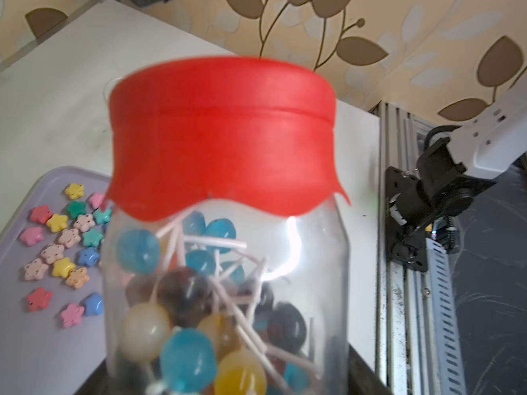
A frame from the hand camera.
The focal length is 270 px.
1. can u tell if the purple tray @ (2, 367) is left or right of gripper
It's left for the purple tray @ (2, 367).
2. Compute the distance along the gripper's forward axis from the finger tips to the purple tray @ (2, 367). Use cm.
10.7 centimetres forward.
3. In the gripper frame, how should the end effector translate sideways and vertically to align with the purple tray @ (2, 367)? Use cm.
It's 23.6 centimetres left and 17.3 centimetres down.
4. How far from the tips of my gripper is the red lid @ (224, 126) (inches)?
3.0 inches away.
